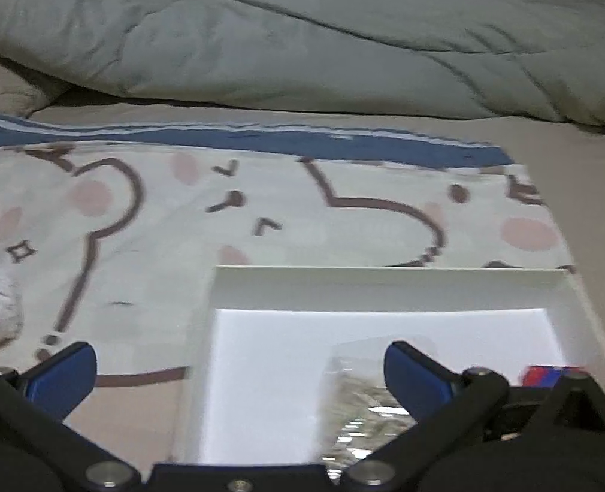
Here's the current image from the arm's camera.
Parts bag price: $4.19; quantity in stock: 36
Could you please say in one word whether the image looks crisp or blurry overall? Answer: Blurry
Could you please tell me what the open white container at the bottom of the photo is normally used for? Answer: It is normally used for holding or storing items.
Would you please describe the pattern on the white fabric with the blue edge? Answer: It has brown cartoon-style outlines with pink round spots on a white background.
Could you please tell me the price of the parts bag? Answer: It is $4.19.
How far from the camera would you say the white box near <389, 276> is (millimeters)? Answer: 349 millimeters
